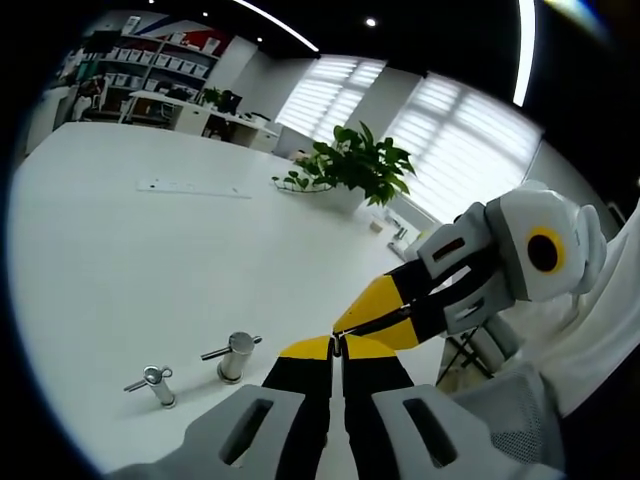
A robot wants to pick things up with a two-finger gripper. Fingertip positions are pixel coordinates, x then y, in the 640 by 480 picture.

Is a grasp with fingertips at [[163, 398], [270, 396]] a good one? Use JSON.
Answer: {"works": false, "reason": "misses"}

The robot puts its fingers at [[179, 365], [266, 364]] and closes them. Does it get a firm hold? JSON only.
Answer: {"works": true}

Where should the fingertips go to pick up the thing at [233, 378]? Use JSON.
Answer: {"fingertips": [[226, 329], [251, 388]]}

